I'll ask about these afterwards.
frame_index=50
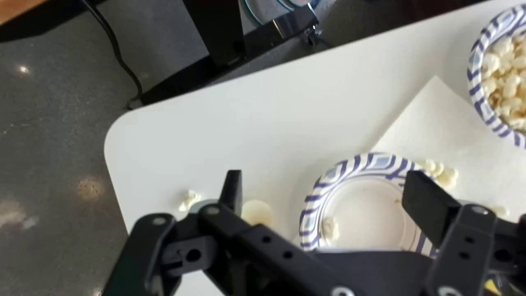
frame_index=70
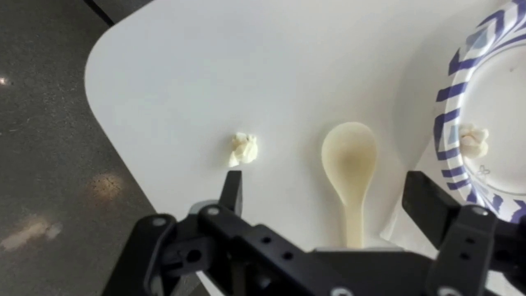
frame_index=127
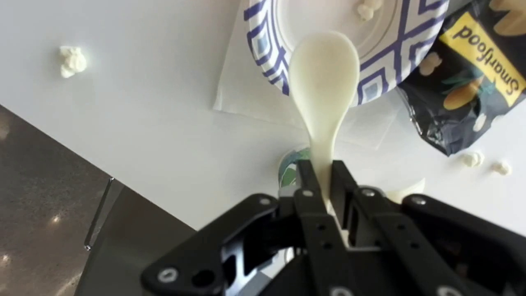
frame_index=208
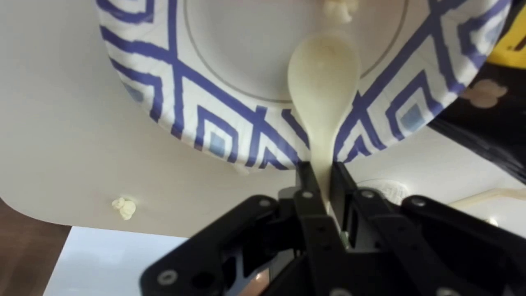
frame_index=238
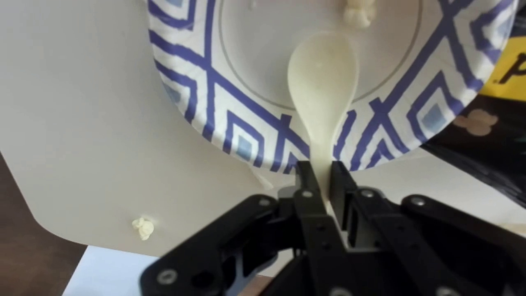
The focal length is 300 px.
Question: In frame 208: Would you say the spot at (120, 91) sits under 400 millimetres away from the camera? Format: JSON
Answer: {"answer": true}

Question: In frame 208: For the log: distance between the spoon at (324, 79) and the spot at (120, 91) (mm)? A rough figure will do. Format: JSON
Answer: {"answer_mm": 121}

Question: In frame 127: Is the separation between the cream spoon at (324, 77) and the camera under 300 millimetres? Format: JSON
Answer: {"answer": true}

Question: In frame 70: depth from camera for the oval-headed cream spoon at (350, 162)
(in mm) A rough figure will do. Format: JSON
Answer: {"answer_mm": 207}

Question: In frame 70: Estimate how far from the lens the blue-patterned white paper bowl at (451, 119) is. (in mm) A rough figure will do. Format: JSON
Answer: {"answer_mm": 166}

